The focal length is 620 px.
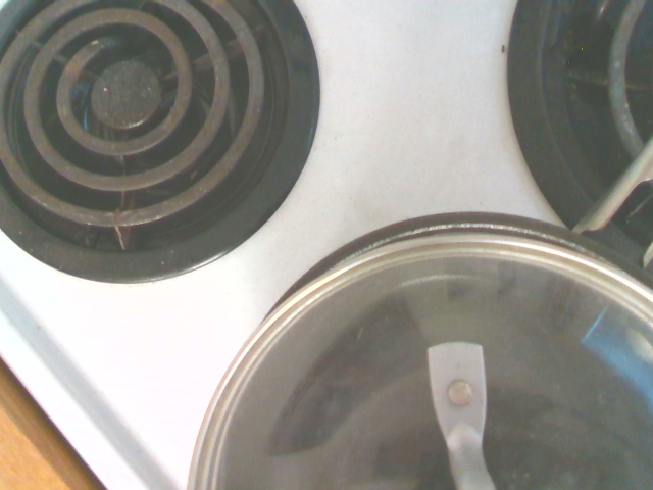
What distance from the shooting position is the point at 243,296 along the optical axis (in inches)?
11.70

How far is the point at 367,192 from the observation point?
0.300 m

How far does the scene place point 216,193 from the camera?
29.7 cm

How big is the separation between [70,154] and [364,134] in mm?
145

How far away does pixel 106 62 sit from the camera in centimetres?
31.5

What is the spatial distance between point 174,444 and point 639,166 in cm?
22.7

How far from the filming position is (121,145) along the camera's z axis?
0.988ft

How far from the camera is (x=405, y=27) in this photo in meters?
0.310

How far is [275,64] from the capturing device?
1.009 feet

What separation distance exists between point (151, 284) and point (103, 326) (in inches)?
1.18

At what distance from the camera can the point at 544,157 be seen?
0.947ft

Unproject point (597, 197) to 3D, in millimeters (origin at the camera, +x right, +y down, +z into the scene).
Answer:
(122, -19, 282)

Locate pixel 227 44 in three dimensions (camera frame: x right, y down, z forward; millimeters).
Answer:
(-50, -97, 309)

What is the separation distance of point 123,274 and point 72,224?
36mm

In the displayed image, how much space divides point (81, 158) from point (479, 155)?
0.637 feet

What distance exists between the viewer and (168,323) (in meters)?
0.298

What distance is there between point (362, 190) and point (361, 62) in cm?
6.5

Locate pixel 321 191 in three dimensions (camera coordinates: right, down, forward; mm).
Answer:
(-3, -23, 302)
